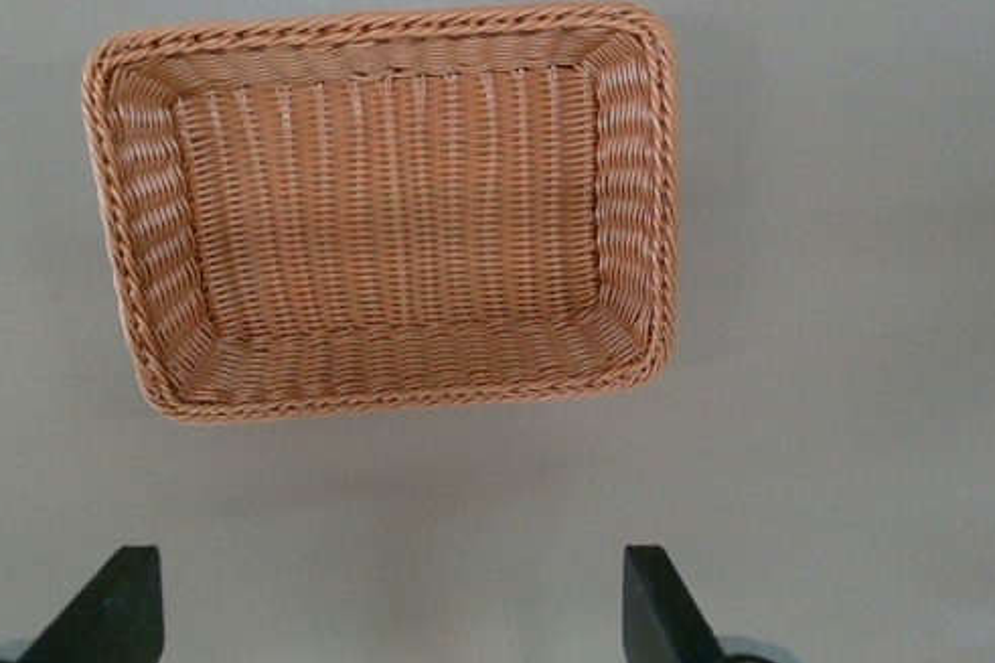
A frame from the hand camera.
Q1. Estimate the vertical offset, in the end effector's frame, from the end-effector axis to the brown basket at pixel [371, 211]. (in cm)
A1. Up 6.6 cm.

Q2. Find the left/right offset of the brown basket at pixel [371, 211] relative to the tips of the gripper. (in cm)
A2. Left 3.9 cm.

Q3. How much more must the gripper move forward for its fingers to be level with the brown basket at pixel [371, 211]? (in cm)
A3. ~37.0 cm.

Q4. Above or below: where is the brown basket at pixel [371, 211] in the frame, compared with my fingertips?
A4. Above.

